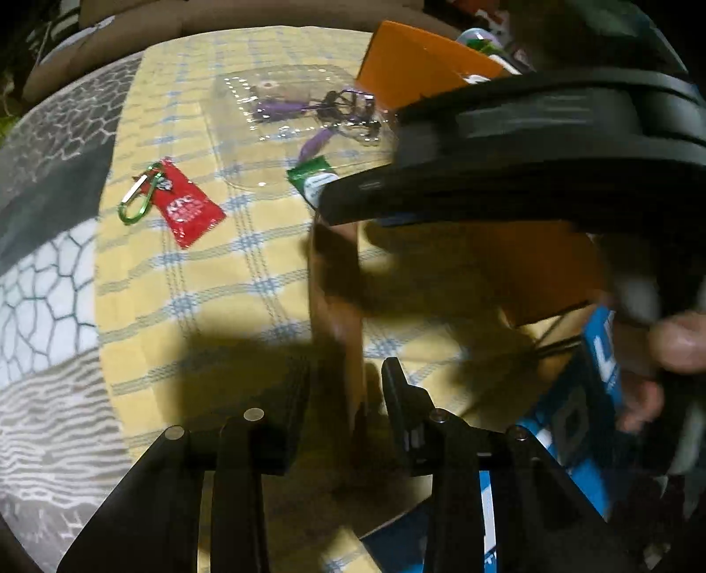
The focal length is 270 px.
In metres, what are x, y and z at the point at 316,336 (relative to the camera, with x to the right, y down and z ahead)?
(-0.016, 0.023, 0.142)

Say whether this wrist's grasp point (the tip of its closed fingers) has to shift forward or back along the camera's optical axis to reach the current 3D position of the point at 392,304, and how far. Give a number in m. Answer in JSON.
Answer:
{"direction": "forward", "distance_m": 0.031}

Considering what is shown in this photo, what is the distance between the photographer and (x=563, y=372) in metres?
0.115

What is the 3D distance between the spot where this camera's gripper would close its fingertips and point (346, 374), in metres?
0.007

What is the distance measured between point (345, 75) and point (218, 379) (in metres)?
0.334

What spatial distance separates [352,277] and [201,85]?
25.7cm

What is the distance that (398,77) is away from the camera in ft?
0.606

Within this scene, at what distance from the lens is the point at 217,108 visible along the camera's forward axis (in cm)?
17.9

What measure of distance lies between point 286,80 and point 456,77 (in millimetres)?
177

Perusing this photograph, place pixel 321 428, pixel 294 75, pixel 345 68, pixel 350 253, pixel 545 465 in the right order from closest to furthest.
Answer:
1. pixel 545 465
2. pixel 321 428
3. pixel 350 253
4. pixel 294 75
5. pixel 345 68

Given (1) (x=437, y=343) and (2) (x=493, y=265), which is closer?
(1) (x=437, y=343)

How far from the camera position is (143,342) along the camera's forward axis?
11.3 centimetres

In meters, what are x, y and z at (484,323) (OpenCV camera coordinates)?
(0.099, 0.022, 0.177)

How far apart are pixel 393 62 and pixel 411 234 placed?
0.556ft

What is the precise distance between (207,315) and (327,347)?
6.5 centimetres

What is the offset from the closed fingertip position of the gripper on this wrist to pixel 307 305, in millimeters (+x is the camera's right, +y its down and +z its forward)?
(-21, -28, 16)

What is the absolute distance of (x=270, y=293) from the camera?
0.468 ft

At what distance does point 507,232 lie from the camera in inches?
6.43

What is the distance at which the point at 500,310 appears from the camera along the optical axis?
186 mm

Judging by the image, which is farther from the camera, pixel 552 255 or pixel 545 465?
pixel 552 255

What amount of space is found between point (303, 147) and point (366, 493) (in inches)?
9.20

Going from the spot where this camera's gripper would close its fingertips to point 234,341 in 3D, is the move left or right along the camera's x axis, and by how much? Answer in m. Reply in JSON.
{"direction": "left", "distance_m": 0.057}

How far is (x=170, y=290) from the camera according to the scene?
0.126 meters

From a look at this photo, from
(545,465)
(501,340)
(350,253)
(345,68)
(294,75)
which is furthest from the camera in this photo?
(345,68)

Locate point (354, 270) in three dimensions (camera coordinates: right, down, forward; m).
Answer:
(0.005, -0.013, 0.153)

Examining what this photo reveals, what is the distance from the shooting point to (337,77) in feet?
0.791

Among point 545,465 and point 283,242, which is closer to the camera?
point 545,465
